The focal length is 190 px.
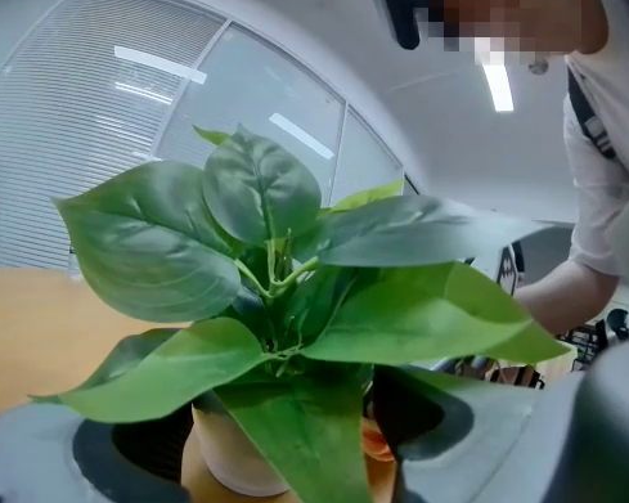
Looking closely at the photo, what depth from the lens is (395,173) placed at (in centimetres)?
225.0

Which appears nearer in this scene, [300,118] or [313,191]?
[313,191]

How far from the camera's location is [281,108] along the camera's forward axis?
1.12m

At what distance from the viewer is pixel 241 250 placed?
0.10 meters

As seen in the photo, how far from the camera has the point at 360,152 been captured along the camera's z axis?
5.648ft

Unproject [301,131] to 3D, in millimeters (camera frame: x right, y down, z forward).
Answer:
(-68, -815, 1233)

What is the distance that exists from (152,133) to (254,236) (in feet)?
3.42

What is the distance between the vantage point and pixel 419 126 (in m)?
2.19

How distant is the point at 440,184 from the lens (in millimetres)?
2888

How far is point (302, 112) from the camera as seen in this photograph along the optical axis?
1240 mm

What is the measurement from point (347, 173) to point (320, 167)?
12.62 inches

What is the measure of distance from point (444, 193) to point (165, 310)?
381.8 cm

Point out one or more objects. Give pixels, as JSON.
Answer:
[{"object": "orange cloth", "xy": [380, 444]}, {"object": "pale pot", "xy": [239, 453]}]

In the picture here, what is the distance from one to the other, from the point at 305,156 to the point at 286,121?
0.26 metres

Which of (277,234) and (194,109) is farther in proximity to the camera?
(194,109)

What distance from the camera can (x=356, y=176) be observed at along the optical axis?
1668 millimetres

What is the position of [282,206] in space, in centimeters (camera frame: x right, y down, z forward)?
(-1.7, -2.5, 10.7)
